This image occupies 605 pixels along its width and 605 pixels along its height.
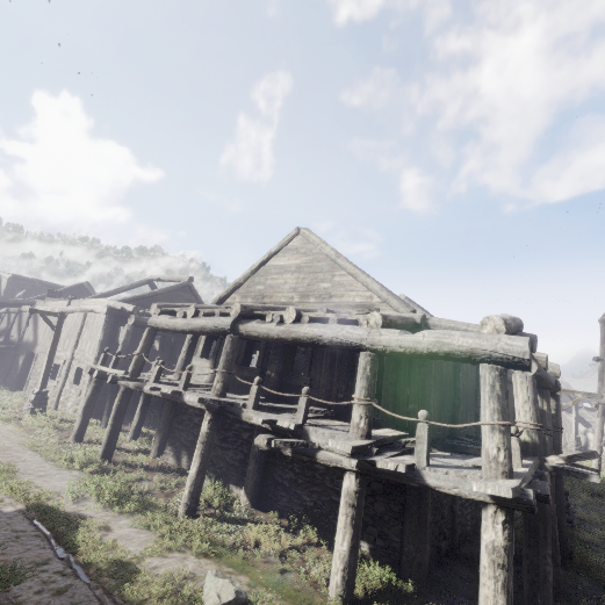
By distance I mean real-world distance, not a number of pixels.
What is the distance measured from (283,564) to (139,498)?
4126mm

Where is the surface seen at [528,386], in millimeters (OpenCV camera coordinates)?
(4769, 1760, 8280)

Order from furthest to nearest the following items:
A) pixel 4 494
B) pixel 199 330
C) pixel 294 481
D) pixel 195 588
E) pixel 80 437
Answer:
1. pixel 80 437
2. pixel 199 330
3. pixel 294 481
4. pixel 4 494
5. pixel 195 588

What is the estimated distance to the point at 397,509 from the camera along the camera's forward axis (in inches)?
348

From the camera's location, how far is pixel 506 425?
6.27 m

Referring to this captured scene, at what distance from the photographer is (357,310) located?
10470mm

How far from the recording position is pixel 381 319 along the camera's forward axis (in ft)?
27.4

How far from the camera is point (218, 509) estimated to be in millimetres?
10075

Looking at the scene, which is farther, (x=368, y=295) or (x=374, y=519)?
(x=368, y=295)

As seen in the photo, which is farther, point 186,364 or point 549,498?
point 186,364

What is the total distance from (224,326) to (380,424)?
4908 millimetres

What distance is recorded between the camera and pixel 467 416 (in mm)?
12046

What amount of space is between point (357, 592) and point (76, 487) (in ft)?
23.2

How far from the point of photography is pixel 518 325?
27.8 ft

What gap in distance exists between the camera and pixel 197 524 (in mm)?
8794

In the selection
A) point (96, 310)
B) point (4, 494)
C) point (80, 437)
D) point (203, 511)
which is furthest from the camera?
point (96, 310)

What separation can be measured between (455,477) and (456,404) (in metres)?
5.07

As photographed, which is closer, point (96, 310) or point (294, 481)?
point (294, 481)

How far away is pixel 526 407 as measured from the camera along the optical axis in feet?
26.8

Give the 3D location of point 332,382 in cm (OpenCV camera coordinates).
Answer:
(84, 230, 1089)

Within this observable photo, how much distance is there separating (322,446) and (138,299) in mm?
16290

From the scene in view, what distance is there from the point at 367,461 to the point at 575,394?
1215 centimetres

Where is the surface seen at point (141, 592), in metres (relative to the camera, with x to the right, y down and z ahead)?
(-2.55, 4.55, 5.87)
